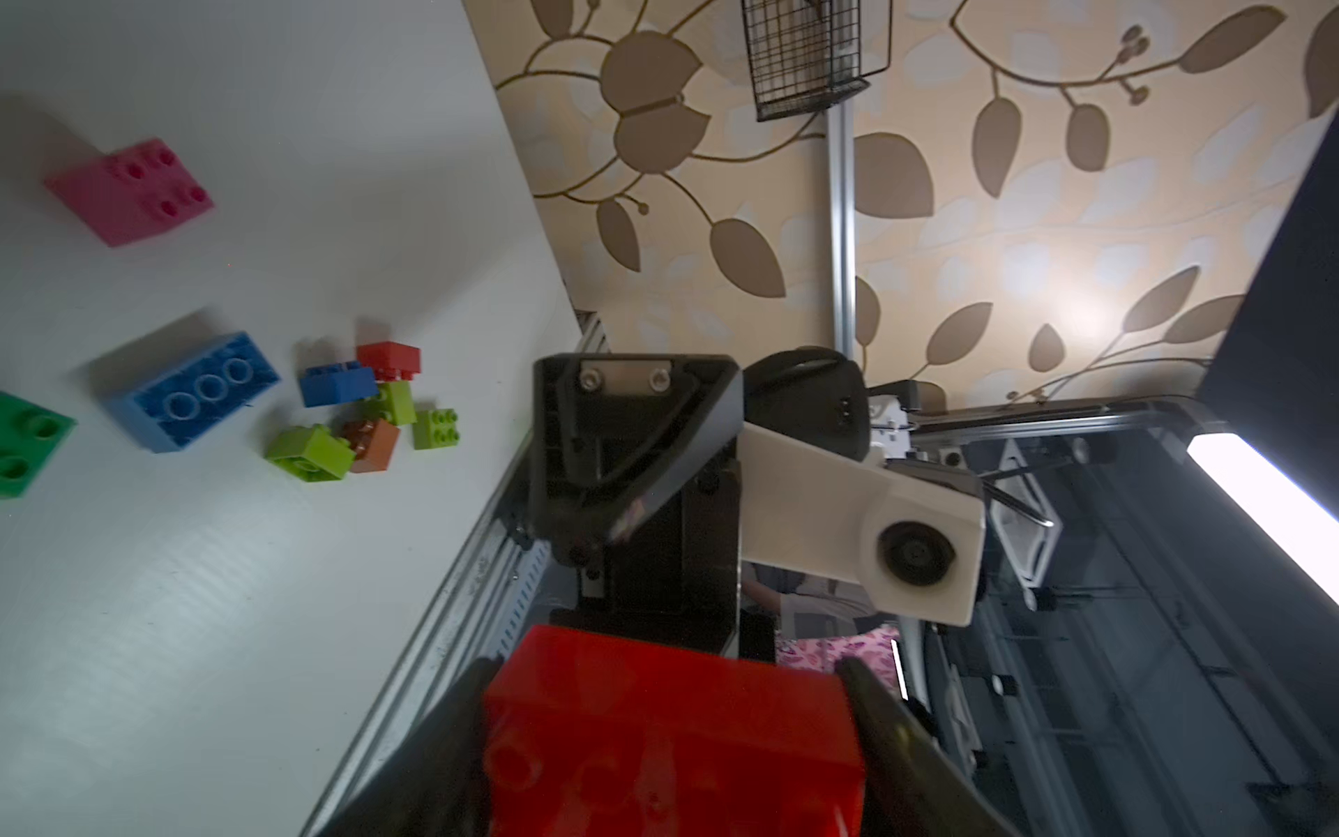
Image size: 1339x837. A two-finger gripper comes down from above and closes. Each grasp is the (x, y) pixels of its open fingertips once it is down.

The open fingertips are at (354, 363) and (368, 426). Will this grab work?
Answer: No

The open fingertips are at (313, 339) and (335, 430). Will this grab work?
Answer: Yes

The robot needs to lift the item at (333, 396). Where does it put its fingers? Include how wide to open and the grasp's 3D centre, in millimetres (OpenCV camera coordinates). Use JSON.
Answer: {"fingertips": [[318, 350], [338, 417]], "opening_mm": 45, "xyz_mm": [-236, -21, 324]}

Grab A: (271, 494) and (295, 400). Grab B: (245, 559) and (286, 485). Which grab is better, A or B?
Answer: A

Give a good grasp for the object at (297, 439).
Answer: [[279, 491], [321, 418]]

